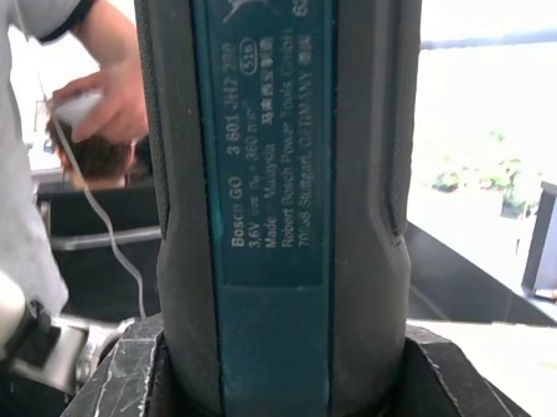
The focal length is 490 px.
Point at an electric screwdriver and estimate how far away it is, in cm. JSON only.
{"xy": [283, 80], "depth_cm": 5.7}
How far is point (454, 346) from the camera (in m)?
0.074
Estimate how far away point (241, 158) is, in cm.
5.9
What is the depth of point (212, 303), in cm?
6.6
